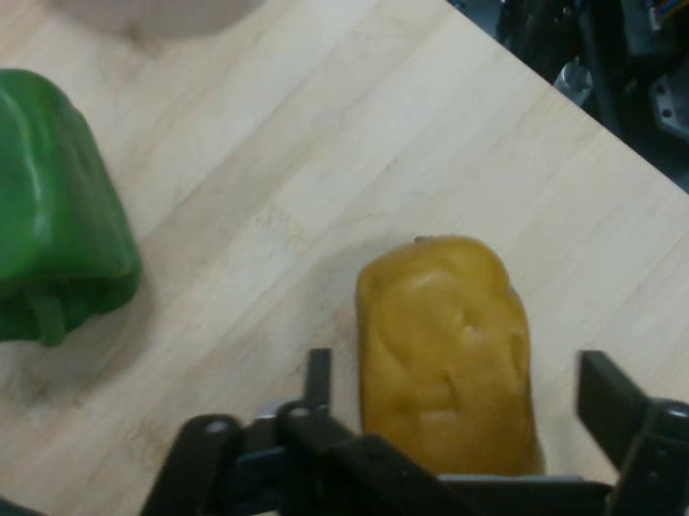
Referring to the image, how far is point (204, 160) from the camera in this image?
0.841 feet

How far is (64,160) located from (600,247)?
0.188 meters

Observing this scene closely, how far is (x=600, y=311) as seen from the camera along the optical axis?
9.36 inches

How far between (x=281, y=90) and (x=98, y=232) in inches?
3.67

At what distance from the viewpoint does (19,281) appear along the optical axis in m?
0.190

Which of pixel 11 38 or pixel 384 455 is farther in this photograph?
pixel 11 38

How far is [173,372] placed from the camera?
0.794 feet

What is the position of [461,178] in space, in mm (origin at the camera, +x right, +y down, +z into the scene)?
(44, -30, 249)

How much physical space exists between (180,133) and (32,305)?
0.296ft

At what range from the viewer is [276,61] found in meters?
0.262

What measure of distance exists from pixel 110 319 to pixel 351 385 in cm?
9.4

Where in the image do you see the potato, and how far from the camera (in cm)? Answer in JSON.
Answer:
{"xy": [447, 348], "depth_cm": 18.2}

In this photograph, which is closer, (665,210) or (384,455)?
(384,455)

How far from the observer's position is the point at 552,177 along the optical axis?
248mm

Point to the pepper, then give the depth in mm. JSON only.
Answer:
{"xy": [53, 230], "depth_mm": 193}

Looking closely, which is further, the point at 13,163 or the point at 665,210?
the point at 665,210

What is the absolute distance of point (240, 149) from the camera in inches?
10.09

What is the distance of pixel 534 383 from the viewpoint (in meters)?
0.234

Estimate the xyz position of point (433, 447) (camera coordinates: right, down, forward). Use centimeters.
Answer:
(2.4, 5.2, 17.8)
